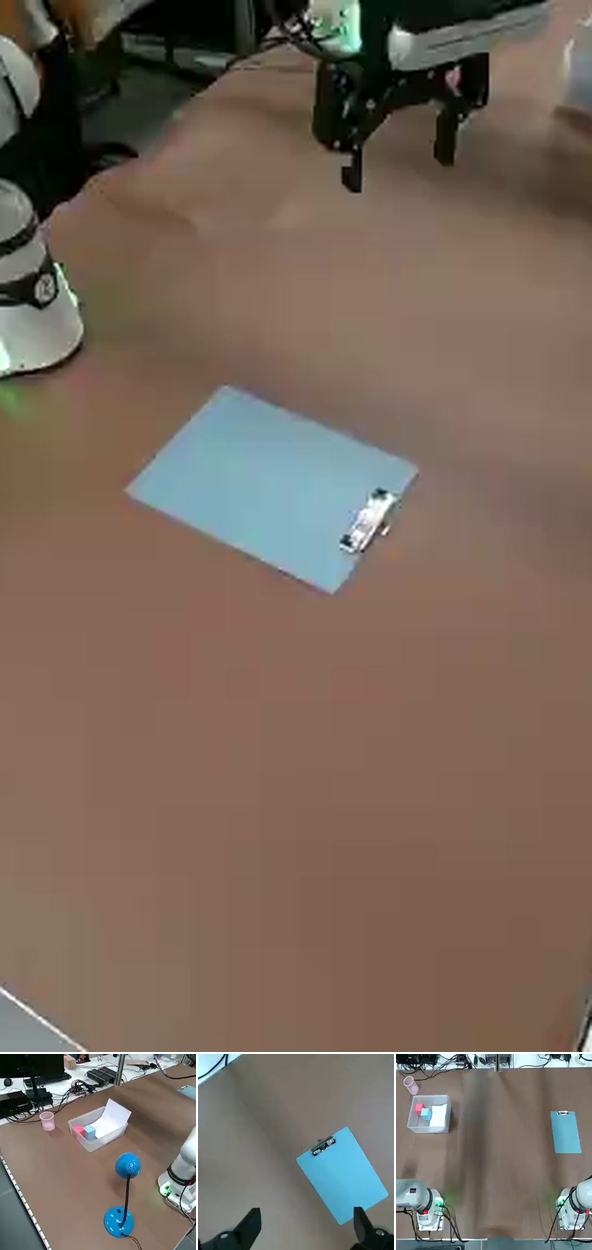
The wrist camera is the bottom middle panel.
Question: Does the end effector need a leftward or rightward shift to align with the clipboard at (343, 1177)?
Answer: Right

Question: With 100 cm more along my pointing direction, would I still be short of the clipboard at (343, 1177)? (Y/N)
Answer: N

